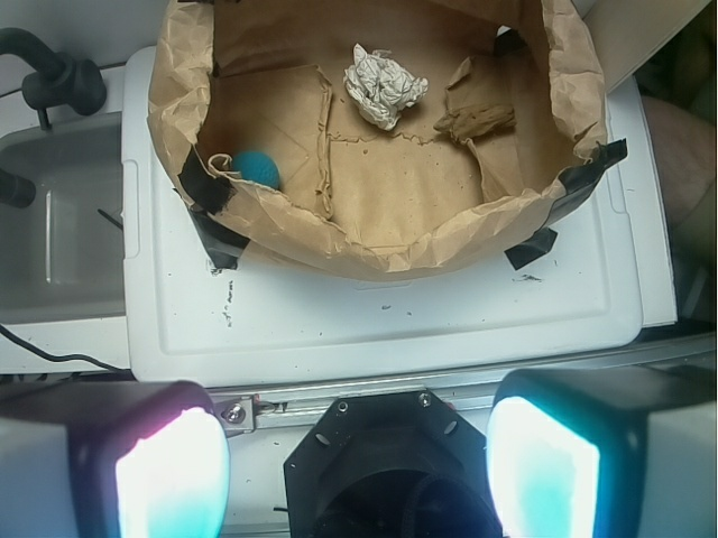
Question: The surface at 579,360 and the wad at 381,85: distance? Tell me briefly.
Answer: Around 26.1 cm.

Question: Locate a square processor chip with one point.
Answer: I'd need a view that shows the square processor chip, and this one doesn't.

